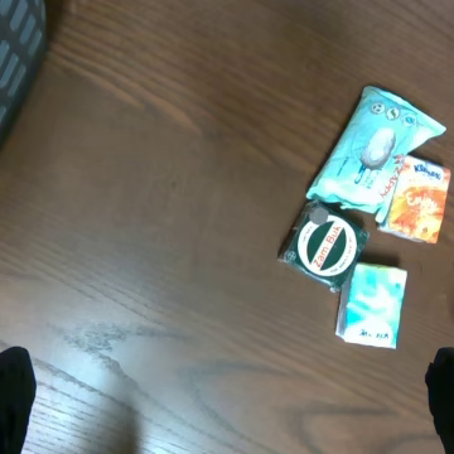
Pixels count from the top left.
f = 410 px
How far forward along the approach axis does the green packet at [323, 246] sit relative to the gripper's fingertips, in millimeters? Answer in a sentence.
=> Along the gripper's pointing direction, the green packet at [323, 246] lies ahead of the fingertips by 261 mm.
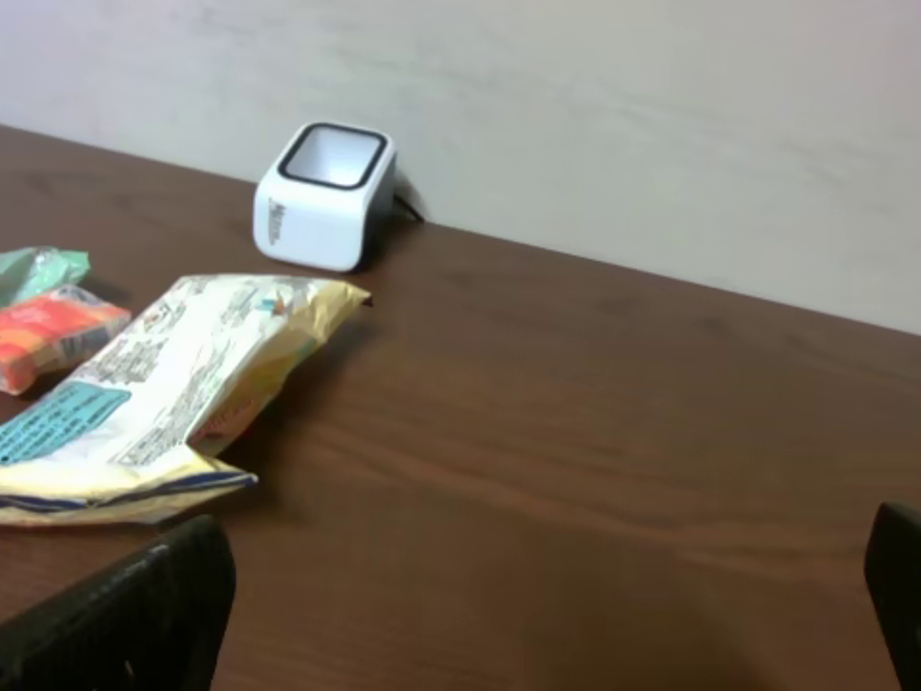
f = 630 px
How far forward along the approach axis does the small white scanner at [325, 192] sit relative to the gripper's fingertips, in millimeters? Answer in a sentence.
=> Along the gripper's pointing direction, the small white scanner at [325, 192] lies ahead of the fingertips by 415 mm.
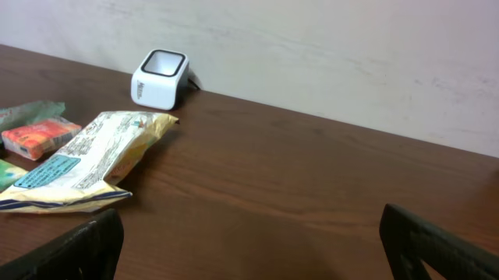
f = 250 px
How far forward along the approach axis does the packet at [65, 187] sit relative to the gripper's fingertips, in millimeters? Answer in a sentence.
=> Along the gripper's pointing direction, the packet at [65, 187] lies ahead of the fingertips by 129 mm.
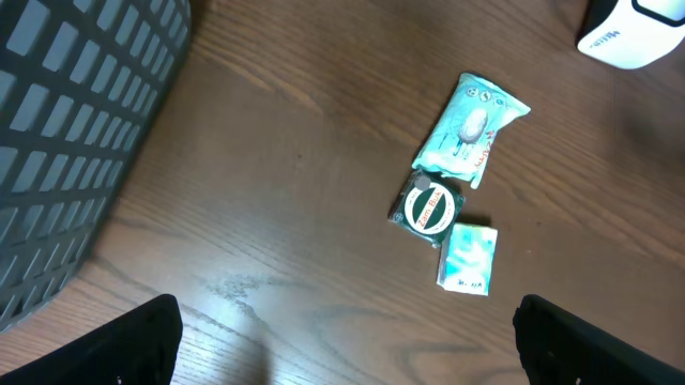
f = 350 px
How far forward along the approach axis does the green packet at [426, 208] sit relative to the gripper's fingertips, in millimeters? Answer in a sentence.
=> Along the gripper's pointing direction, the green packet at [426, 208] lies ahead of the fingertips by 262 mm.
